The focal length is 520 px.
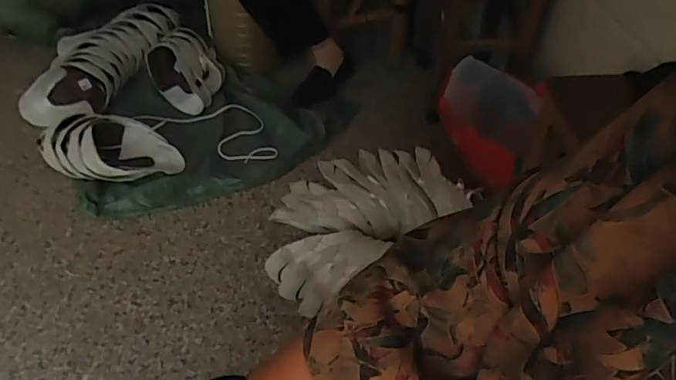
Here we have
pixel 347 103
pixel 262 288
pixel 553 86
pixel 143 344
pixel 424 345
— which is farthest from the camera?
pixel 347 103

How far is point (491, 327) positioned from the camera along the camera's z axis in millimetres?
290

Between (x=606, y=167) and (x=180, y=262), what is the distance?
37.64 inches

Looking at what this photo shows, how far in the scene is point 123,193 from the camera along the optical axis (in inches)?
45.89

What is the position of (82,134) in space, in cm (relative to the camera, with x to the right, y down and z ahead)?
(-57.3, -12.4, 115.7)

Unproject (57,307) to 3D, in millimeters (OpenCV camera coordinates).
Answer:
(-539, 226, 993)

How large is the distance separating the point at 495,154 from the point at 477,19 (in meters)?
0.420

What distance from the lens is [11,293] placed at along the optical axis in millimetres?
1009

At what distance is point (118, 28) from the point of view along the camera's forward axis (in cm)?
149.9

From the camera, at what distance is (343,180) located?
1.022 m

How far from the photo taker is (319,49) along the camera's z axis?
1.505 metres

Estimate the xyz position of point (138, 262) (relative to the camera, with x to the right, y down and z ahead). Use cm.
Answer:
(-41.1, 15.0, 106.3)

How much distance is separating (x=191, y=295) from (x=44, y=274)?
31.6 cm

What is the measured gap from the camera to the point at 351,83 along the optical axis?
1423 millimetres

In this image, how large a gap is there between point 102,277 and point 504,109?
0.943 m

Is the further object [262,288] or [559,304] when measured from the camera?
[262,288]

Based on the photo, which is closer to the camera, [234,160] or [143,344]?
[143,344]

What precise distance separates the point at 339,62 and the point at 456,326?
1.321 metres

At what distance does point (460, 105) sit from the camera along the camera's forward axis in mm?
1177

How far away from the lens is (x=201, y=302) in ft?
3.263

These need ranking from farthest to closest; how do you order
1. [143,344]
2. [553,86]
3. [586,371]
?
[143,344]
[553,86]
[586,371]

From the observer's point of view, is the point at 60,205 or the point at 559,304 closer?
the point at 559,304

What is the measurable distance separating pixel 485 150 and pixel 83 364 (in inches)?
34.25
